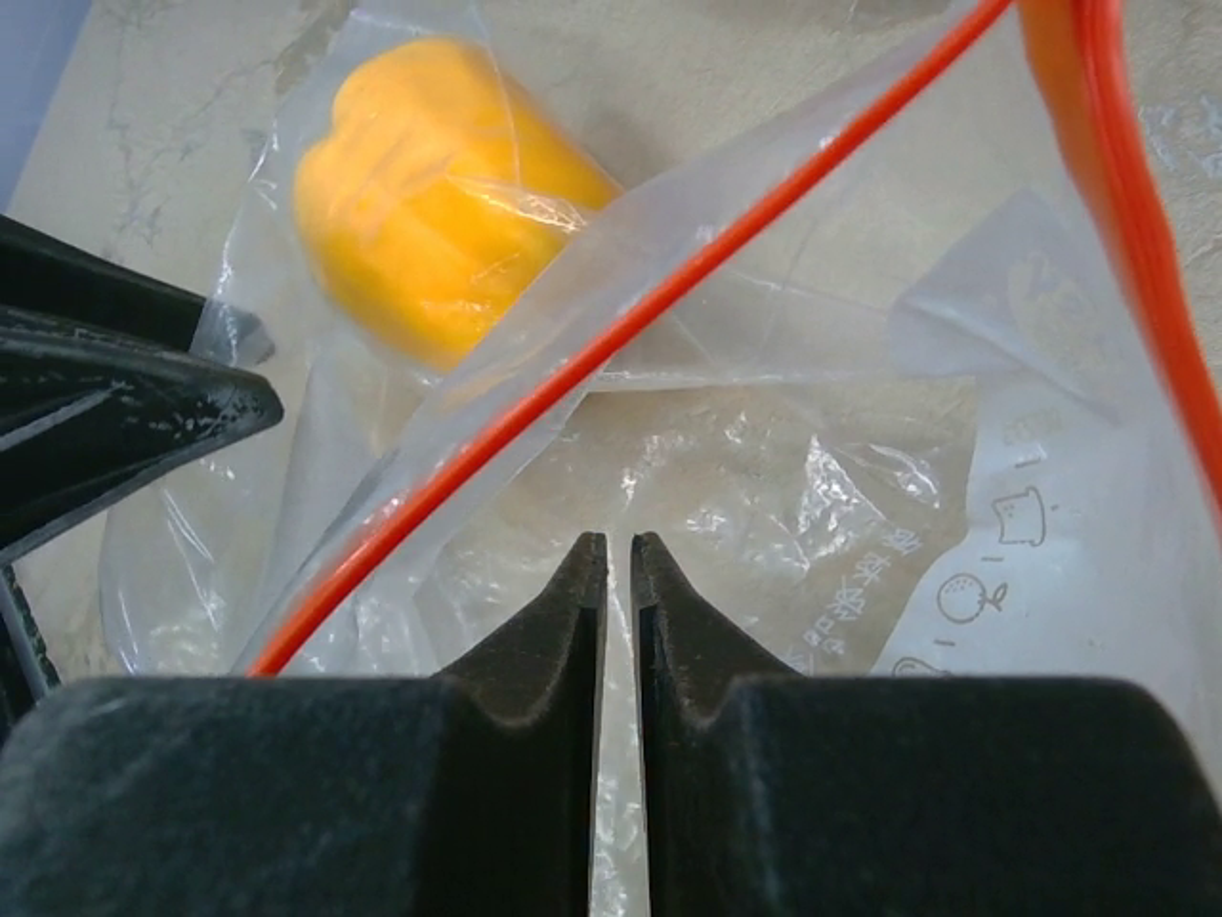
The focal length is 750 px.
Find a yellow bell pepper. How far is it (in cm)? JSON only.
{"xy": [443, 190], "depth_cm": 15.9}
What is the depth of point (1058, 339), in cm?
14.6
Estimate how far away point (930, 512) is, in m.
0.154
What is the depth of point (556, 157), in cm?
16.1
